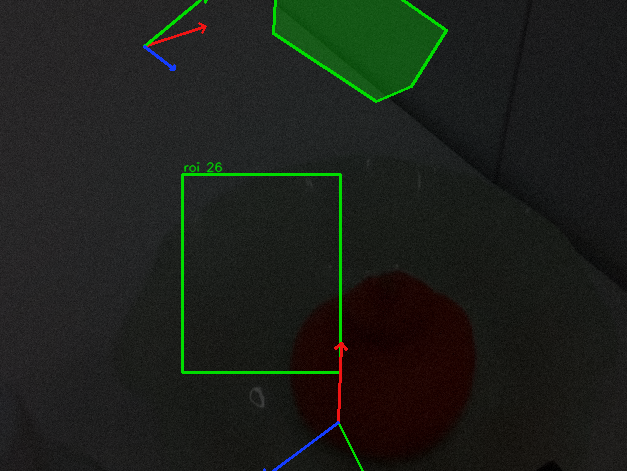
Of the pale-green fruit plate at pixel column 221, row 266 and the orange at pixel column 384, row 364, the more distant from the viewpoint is the pale-green fruit plate.
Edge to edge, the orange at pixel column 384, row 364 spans 8.1 centimetres.
